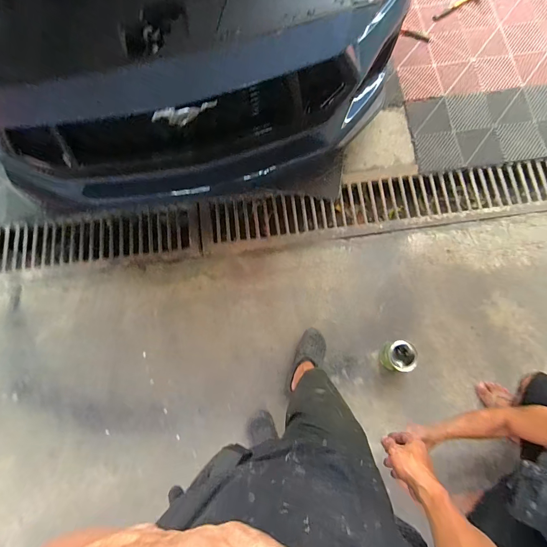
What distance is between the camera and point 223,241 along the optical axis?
5.118 feet

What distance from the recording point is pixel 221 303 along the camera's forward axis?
1436mm

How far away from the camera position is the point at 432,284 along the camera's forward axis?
4.746 feet

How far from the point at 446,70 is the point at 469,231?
93.0 centimetres

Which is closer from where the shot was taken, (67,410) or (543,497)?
(543,497)

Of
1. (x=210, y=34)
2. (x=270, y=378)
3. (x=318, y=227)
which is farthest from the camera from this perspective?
(x=318, y=227)

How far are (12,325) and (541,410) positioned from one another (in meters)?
2.004

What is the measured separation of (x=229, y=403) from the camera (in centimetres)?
132.7

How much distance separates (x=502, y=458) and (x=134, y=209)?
1906mm

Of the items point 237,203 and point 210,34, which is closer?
point 210,34

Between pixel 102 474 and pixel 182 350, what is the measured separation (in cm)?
58.0

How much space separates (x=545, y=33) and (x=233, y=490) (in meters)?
2.761

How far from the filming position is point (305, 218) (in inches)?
61.92

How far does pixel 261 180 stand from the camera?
1.554 metres

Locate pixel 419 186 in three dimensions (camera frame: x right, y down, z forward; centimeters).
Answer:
(71.3, -42.6, 161.0)

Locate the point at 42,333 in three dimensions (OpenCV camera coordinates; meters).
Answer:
(-1.012, 0.261, 1.439)

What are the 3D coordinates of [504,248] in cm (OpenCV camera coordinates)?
(103.9, -11.4, 148.3)

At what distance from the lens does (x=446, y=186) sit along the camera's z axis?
63.09 inches

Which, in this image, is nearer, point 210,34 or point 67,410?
point 210,34

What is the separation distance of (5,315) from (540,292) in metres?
2.374

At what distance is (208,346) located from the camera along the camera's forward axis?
1401 mm

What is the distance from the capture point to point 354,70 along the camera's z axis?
3.610ft

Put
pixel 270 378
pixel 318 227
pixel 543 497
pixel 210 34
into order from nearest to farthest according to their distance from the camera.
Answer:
pixel 543 497, pixel 210 34, pixel 270 378, pixel 318 227
